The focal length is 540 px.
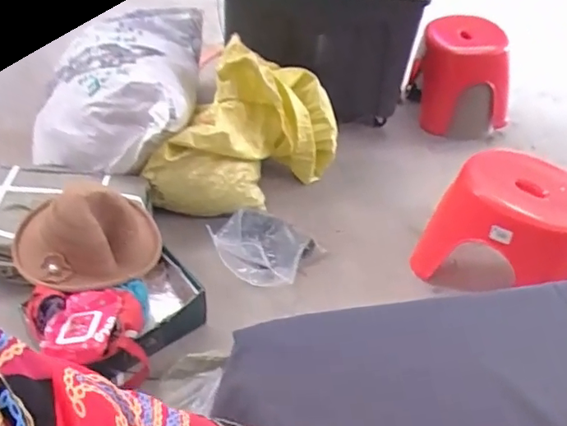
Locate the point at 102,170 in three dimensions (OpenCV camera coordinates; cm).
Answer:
(-41.9, -9.8, 124.2)

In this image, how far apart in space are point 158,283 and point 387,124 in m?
0.952

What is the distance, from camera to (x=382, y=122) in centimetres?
171.3

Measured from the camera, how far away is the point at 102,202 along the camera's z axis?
107.9 cm

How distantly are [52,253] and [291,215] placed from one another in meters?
0.609

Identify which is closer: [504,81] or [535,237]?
[535,237]

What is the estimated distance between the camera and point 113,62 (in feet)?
4.299

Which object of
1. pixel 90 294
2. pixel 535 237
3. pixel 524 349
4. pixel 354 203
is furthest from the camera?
pixel 354 203

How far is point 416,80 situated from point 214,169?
91.4cm

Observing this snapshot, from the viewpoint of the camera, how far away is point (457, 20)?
6.066 feet

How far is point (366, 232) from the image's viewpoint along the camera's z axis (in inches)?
56.42

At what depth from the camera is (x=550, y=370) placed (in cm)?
54.8

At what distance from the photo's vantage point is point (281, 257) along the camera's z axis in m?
1.214

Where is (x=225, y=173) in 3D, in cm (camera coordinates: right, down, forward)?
(-14.2, -9.6, 131.8)

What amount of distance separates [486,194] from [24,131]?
1215 mm

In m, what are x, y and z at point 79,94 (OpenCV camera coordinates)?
(-0.464, -0.270, 1.221)

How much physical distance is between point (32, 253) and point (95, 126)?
332 mm

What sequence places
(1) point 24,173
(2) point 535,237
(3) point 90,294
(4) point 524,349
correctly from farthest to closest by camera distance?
1. (1) point 24,173
2. (2) point 535,237
3. (3) point 90,294
4. (4) point 524,349

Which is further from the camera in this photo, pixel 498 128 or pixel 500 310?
pixel 498 128

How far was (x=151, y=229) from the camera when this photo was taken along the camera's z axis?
1.122m

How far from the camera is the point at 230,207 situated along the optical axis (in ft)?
4.338

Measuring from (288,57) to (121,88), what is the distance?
2.742ft

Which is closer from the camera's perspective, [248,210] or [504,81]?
[248,210]
